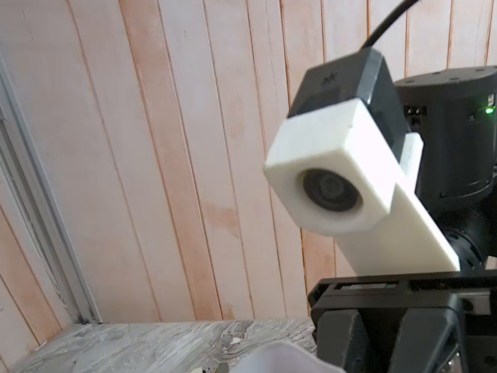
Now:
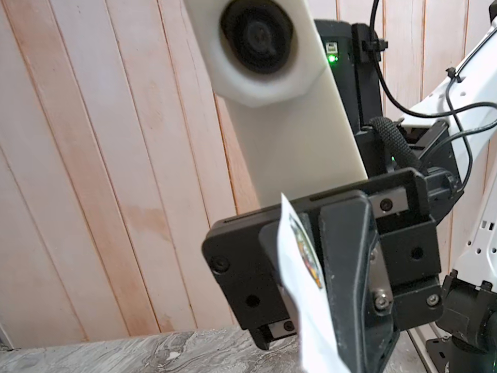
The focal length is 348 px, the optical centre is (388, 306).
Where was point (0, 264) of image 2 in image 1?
[100, 248]
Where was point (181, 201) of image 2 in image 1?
[252, 202]
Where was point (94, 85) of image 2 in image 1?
[190, 98]
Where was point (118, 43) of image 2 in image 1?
[214, 63]
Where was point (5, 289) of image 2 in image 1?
[101, 270]
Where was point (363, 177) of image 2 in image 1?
moved
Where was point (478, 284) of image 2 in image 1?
out of view
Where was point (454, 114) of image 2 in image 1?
moved
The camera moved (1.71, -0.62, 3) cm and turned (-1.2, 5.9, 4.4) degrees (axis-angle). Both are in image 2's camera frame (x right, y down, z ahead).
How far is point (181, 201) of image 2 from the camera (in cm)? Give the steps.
In image 1: (252, 202)
Lens distortion: small, but non-square pixels can throw off triangulation
Estimated depth ≈ 59.5 cm
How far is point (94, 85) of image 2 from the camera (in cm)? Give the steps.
In image 1: (190, 98)
Lens distortion: small, but non-square pixels can throw off triangulation
Estimated depth ≈ 50.9 cm
